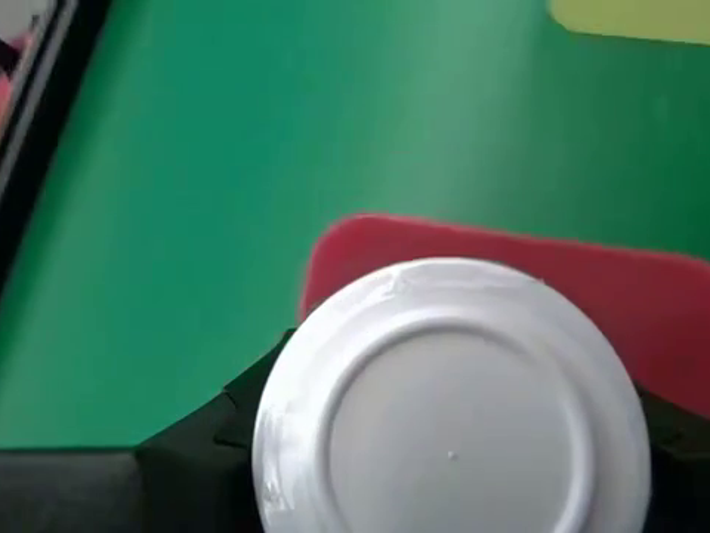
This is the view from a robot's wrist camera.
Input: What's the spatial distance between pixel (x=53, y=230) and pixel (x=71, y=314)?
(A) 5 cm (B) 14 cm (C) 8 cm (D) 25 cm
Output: A
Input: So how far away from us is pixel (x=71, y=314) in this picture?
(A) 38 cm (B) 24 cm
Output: B
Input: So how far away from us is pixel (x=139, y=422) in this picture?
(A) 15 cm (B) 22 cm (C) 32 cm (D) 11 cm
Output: B
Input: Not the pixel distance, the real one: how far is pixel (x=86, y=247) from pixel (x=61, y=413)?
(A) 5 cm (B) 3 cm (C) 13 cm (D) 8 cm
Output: D
